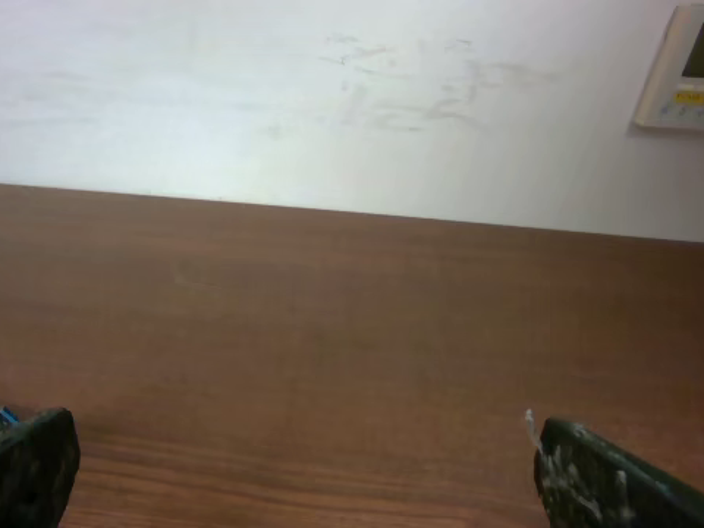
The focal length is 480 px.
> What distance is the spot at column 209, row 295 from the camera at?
43.0 cm
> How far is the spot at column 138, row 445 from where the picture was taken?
28.2 cm
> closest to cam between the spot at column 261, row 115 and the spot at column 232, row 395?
The spot at column 232, row 395
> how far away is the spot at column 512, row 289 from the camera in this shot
49.5 cm
